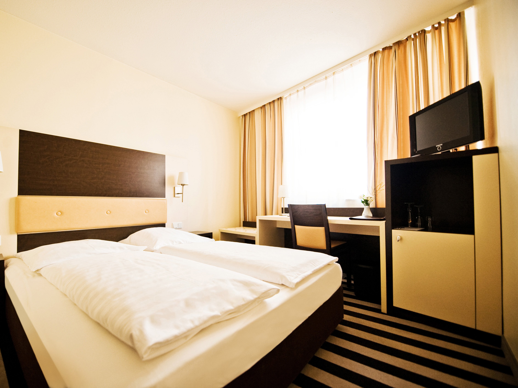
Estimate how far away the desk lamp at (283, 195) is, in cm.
304.0
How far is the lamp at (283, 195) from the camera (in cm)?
304.0
